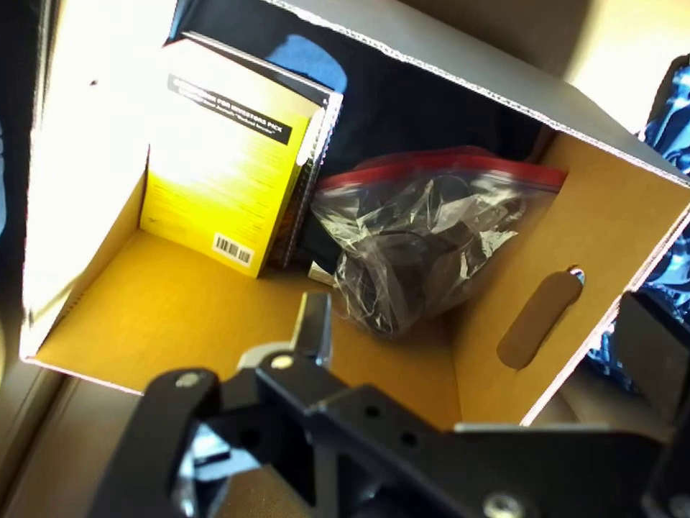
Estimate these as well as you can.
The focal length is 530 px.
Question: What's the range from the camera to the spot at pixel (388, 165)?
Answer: ~52.4 cm

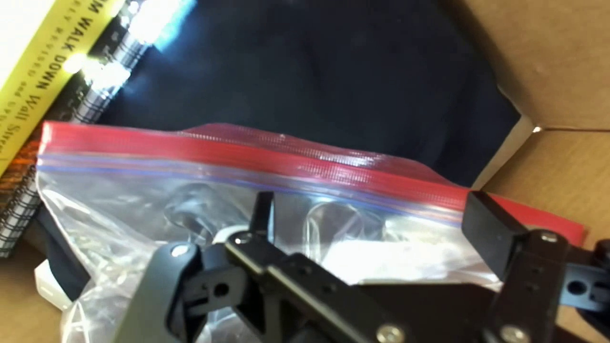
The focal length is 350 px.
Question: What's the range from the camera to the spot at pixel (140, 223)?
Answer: ~18.3 cm

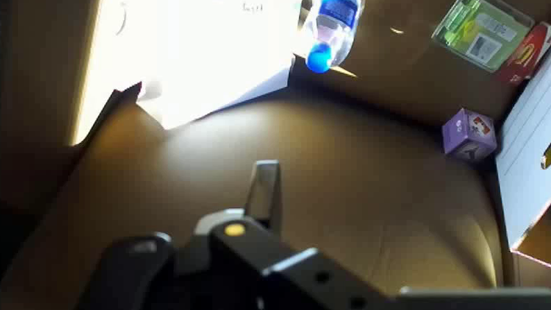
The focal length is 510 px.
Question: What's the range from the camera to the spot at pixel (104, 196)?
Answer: ~62.0 cm

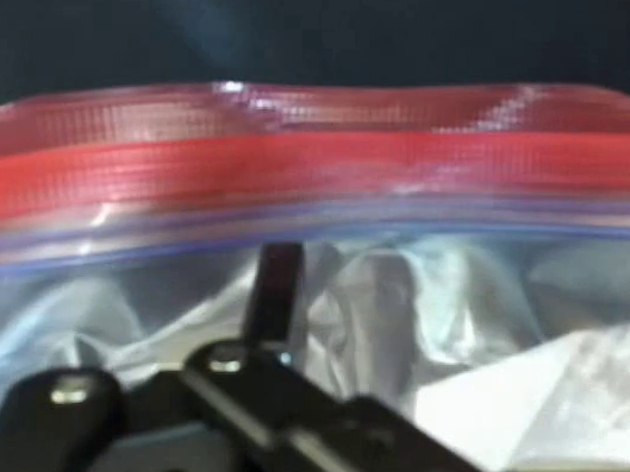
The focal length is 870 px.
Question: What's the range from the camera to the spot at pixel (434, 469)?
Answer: ~8.8 cm

